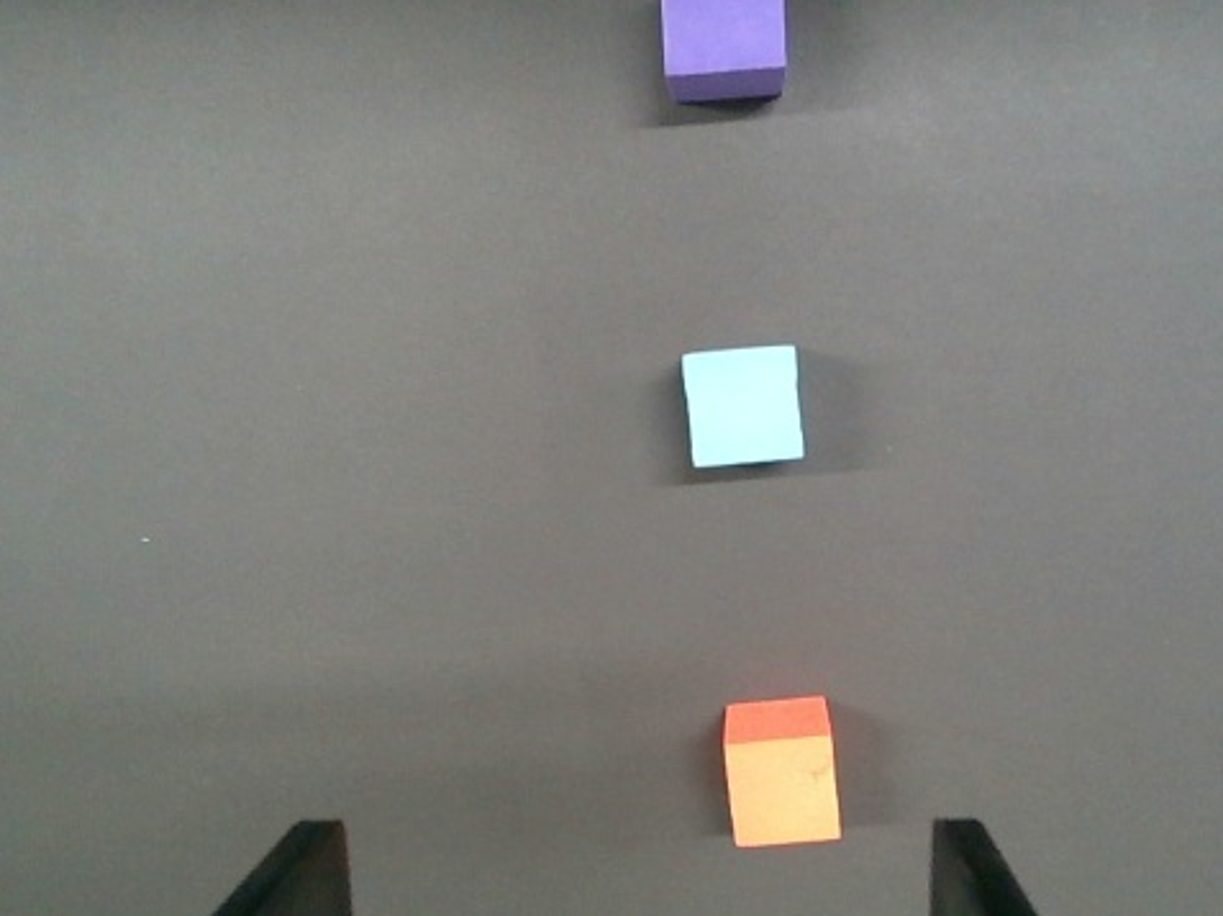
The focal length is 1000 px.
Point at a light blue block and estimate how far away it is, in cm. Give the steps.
Location: (739, 391)
Endpoints: (738, 351), (748, 463)
Size in pixels = sqrt((748 - 738)**2 + (463 - 351)**2) = 112 px
Real size ~ 6.0 cm
Depth = focal length * real size / size in pixels = 1000 * 6.0 / 112 = 53.6 cm
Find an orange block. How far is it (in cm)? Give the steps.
Location: (778, 742)
Endpoints: (774, 702), (787, 843)
Size in pixels = sqrt((787 - 774)**2 + (843 - 702)**2) = 142 px
Real size ~ 8.1 cm
Depth = focal length * real size / size in pixels = 1000 * 8.1 / 142 = 57.0 cm
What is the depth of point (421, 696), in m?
0.626
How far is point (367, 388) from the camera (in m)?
0.596
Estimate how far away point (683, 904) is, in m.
0.639
